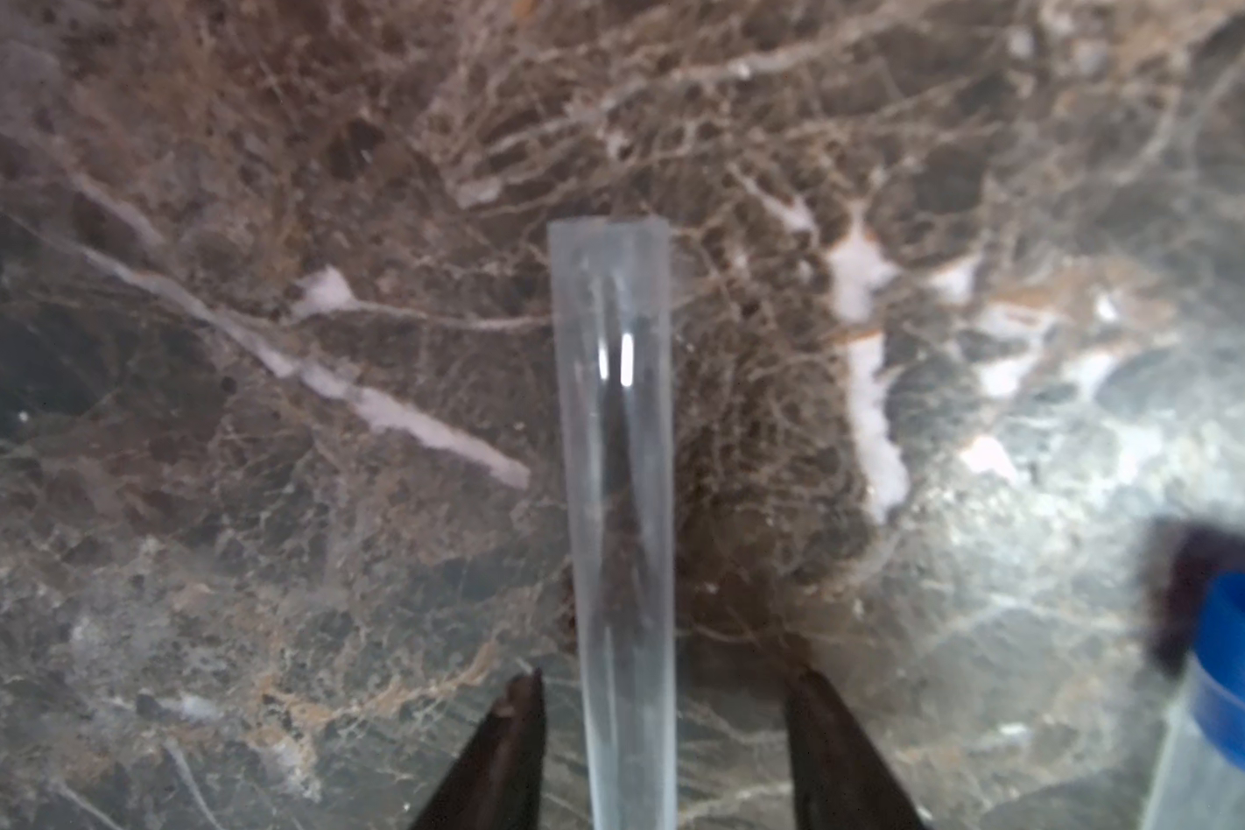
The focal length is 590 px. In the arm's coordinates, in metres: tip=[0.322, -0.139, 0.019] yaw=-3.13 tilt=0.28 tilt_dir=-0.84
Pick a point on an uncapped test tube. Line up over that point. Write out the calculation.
Uncapped test tube: at (620, 447)
Where the gripper would land: (664, 678)
Offset right in the picture: about -0.007 m
Offset up in the picture: about 0.039 m
Picture right, in the arm's axes = (cos(yaw), sin(yaw)) = (cos(-3.13), sin(-3.13)) = (-1.000, -0.012)
Picture up, in the arm's axes = (-sin(yaw), cos(yaw)) = (0.012, -1.000)
Move = offset right * picture right + offset up * picture up = -0.007 * (-1.000, -0.012) + 0.039 * (0.012, -1.000) = (0.007, -0.039) m
Goal = tip + move = (0.322, -0.139) + (0.007, -0.039) = (0.329, -0.178) m
Length of the move = sqrt(0.007^2 + (-0.039)^2) = 0.040 m
Lined up to begin with (within 0.02 m)? 0.040 >= 0.02, so no
